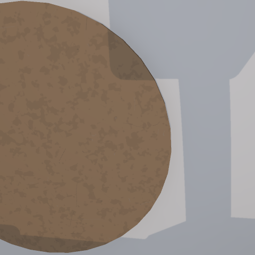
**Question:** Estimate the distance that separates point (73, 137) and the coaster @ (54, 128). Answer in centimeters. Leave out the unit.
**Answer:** 0.7

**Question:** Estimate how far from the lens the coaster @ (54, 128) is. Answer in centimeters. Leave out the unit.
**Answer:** 9.2

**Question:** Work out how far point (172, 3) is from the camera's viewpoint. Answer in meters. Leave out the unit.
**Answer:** 0.080

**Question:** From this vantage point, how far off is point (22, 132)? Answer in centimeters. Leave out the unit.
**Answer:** 9.4

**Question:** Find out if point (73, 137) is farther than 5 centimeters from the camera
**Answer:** Yes

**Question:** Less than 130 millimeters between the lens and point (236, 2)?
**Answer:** Yes

